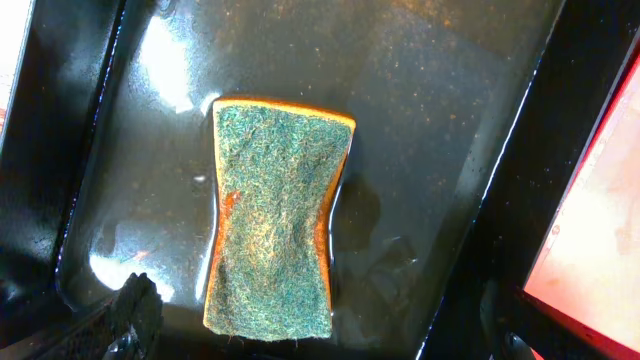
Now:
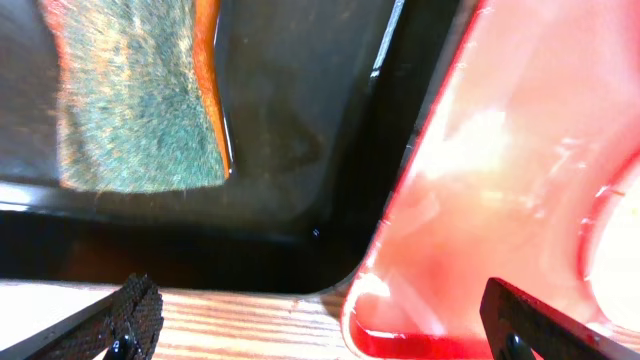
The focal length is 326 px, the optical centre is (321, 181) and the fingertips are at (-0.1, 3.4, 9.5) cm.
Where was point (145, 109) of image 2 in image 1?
[278, 277]
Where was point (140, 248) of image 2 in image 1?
out of view
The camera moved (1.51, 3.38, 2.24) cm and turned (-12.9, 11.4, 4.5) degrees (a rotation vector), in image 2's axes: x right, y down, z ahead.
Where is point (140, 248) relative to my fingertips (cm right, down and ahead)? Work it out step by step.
Same point in image 1: out of view, so can't triangulate
Estimated depth ≈ 13.8 cm
Right of the camera = (x - centre x) × depth / focal length = (140 - 321) × 13.8 / 326 = -7.7 cm
Down from the camera = (y - centre y) × depth / focal length = (248 - 181) × 13.8 / 326 = 2.8 cm
From the fingertips = (right, down, depth) - fingertips = (-7.7, 2.8, 13.8) - (-0.1, 3.4, 9.5) = (-7.6, -0.6, 4.3) cm
Would the fingertips close on that exact spot? no
